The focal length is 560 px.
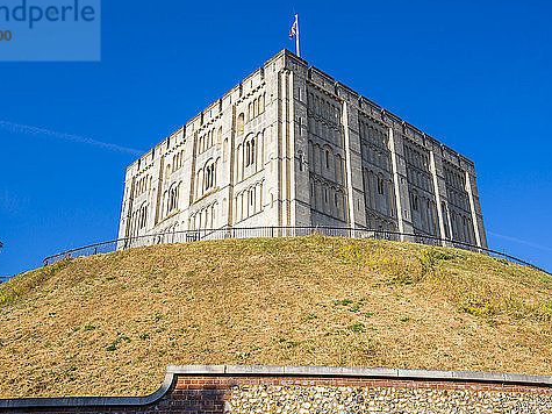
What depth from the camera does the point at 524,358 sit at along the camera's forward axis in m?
18.2

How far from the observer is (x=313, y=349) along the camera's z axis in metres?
18.7

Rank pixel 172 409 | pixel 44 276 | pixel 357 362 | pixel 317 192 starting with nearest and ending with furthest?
pixel 172 409 → pixel 357 362 → pixel 44 276 → pixel 317 192

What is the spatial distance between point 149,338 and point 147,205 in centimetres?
4600

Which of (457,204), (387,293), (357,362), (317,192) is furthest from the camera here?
(457,204)

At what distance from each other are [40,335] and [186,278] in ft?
25.4

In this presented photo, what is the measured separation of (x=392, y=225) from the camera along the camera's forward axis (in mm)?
52781

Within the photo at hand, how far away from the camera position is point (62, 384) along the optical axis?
58.5ft

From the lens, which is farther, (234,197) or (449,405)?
(234,197)

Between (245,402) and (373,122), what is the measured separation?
155 feet

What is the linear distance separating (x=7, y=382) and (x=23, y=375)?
560mm

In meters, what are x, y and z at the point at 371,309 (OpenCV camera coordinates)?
(3.82, 4.12, 22.46)

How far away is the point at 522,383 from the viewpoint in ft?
47.0

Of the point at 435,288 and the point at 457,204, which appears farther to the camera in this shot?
the point at 457,204

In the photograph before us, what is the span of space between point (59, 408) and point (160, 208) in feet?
164

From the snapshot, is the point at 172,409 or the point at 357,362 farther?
the point at 357,362

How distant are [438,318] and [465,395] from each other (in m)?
7.72

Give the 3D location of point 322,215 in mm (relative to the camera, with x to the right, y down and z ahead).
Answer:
(3816, 712, 46011)

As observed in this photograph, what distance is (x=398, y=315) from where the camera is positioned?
71.3 ft

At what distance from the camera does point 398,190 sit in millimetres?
54916

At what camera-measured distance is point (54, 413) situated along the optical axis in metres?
13.1

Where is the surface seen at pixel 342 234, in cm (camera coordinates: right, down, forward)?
(538, 222, 4554)

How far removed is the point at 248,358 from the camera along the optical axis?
720 inches
